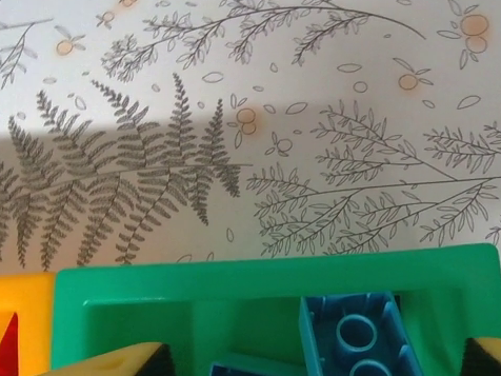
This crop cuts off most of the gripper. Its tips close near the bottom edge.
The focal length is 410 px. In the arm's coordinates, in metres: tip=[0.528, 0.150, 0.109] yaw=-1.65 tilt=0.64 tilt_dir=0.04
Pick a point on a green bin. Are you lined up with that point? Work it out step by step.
Green bin: pixel (279, 282)
Where the gripper would land if it went straight down: (328, 337)
Gap right in the picture ~ -0.010 m
Gap up in the picture ~ 0.017 m
Picture right, in the arm's axes = (cos(yaw), sin(yaw)) = (cos(-1.65), sin(-1.65)) = (-0.079, -0.997)
Picture up, in the arm's axes = (-sin(yaw), cos(yaw)) = (0.997, -0.079)
Move = gap right * picture right + gap up * picture up = -0.010 * (-0.079, -0.997) + 0.017 * (0.997, -0.079) = (0.018, 0.009) m
Target = tip + move = (0.528, 0.150) + (0.018, 0.009) = (0.546, 0.159) m
Distance to move = sqrt(0.018**2 + 0.009**2) = 0.02012 m
Lined up (within 0.02 m)? 0.02012 >= 0.02, so no
